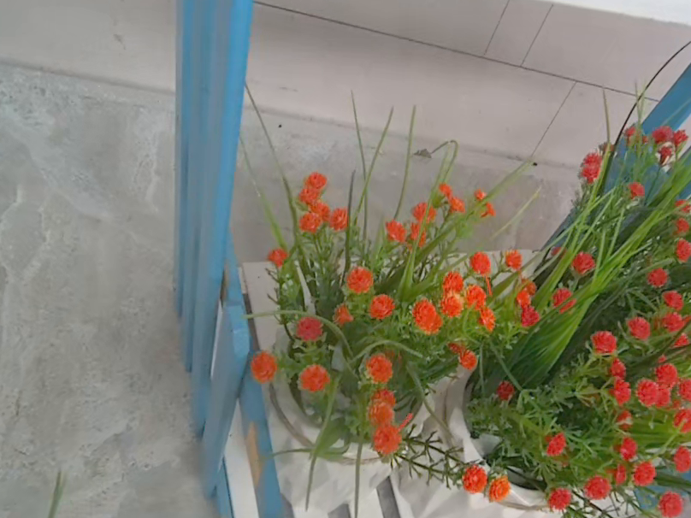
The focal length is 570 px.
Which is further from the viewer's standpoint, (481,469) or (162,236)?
(162,236)

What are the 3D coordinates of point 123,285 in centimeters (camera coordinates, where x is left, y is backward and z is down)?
(13.6, -37.7, 1.8)

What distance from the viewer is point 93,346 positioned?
0.350 meters

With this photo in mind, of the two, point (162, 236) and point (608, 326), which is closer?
point (608, 326)

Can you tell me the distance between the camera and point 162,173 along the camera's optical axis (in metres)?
0.433

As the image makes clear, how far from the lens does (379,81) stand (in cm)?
50.8

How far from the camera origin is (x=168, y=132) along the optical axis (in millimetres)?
455

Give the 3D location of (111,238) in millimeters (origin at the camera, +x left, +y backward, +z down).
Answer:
(147, -395, -9)

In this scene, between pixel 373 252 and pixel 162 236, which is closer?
pixel 373 252

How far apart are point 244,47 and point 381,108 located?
1.270 ft

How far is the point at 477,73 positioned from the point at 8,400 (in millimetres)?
418

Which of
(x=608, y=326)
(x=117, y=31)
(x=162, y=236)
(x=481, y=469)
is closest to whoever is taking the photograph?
(x=481, y=469)

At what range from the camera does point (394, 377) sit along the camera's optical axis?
207mm

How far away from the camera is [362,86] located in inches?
20.03

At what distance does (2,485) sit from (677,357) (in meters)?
0.322

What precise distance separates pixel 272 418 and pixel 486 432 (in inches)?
3.66

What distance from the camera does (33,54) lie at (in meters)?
0.477

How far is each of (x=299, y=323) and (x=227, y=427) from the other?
0.212ft

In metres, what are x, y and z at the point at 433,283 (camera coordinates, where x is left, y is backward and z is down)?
(-0.034, -0.214, 0.010)

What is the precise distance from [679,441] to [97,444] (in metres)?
0.288

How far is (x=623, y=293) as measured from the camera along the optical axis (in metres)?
0.228

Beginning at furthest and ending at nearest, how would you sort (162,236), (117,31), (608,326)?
(117,31) > (162,236) > (608,326)

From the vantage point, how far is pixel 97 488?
12.06 inches
